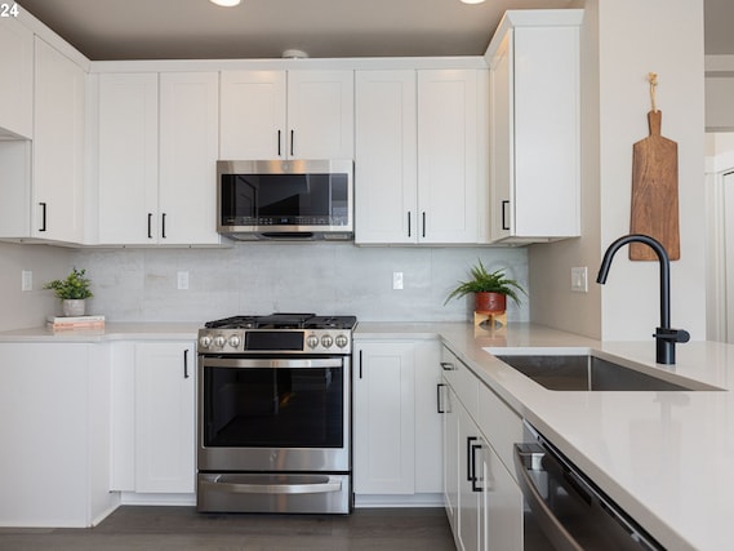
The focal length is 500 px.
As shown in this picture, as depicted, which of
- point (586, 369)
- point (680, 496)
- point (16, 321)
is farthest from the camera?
point (16, 321)

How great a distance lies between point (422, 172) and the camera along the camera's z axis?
8.98 ft

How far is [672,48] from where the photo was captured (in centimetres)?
207

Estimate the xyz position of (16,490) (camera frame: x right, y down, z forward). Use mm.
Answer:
(-1644, 1010, 2342)

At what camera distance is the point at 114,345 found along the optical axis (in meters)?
2.54

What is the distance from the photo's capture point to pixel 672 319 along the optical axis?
2.05 meters

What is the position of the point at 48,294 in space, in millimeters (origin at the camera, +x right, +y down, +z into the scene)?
(-1885, 114, 2955)

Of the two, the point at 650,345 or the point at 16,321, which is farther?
the point at 16,321

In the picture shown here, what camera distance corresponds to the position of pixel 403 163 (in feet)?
9.00

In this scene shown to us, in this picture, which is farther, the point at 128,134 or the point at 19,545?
the point at 128,134

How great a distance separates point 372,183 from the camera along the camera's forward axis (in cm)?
275

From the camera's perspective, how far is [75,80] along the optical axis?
2.70m

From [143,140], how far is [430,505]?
251cm

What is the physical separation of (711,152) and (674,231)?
3647 mm

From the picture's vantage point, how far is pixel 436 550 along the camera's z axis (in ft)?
6.98

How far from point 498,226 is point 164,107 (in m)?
1.95

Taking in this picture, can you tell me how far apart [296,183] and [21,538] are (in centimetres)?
210

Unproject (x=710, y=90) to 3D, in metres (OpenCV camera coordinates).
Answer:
(2.35, -1.26, 3.37)

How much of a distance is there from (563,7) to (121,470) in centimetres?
324

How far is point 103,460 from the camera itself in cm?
247

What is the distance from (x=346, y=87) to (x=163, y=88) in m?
1.02

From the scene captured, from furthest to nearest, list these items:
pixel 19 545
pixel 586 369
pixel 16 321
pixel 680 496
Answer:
pixel 16 321
pixel 19 545
pixel 586 369
pixel 680 496
